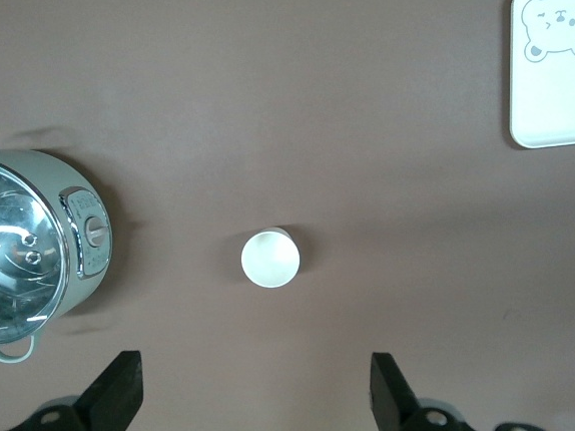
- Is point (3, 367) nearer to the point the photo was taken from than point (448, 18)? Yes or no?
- no
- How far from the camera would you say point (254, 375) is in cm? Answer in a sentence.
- Its depth is about 63.0 cm.
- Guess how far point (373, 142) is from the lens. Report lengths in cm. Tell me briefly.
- Depth: 56.7 cm.
